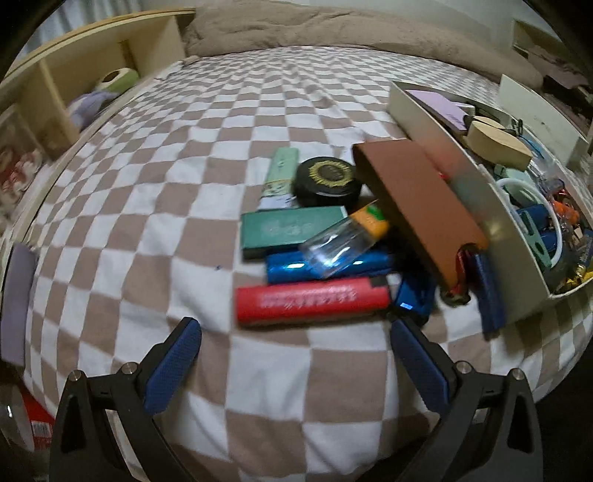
(1) the long red lighter broader than 4 centimetres
Solution: no
(2) What depth would a depth sensor at the camera report for the box, in centimetres?
Solution: 12.3
(3) Who is nearer to the camera, the long red lighter or the green case?
Solution: long red lighter
(4) Need depth of the black round tin from the camera. Use centimetres.
Solution: 14.7
